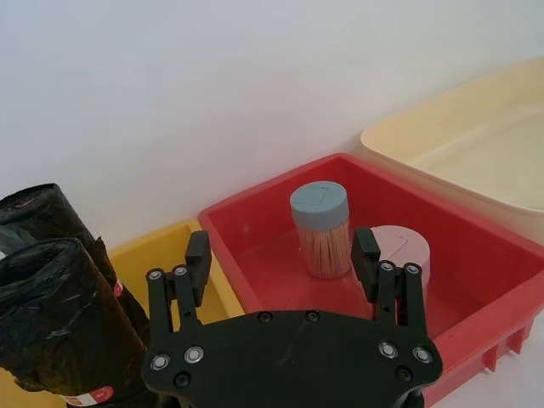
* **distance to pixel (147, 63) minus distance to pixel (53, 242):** 0.13m
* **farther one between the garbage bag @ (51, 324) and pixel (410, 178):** Pixel (410, 178)
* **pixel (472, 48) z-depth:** 0.45m
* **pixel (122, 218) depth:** 0.31m
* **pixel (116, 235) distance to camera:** 0.31m
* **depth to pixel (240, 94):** 0.33m
